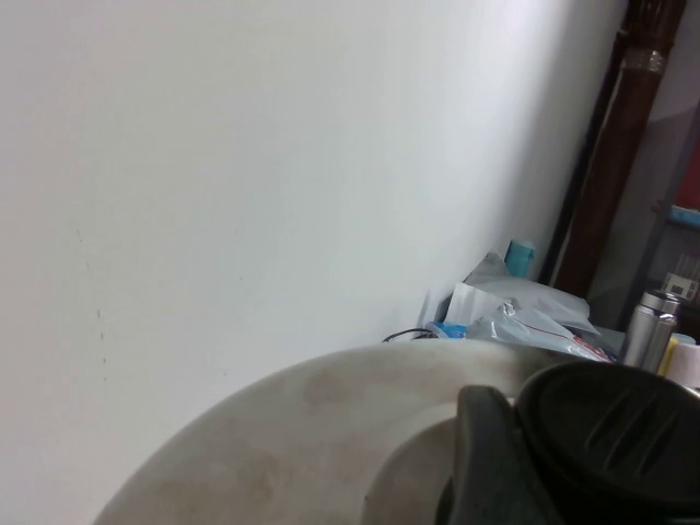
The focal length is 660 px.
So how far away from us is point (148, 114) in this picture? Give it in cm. approx. 41.3 cm
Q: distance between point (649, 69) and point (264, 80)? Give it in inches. approx. 47.4 in
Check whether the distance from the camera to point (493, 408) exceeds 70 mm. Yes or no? yes
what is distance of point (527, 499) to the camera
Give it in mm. approx. 74 mm
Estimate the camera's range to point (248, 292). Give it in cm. approx. 56.3 cm
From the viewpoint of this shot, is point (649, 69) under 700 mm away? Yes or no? no
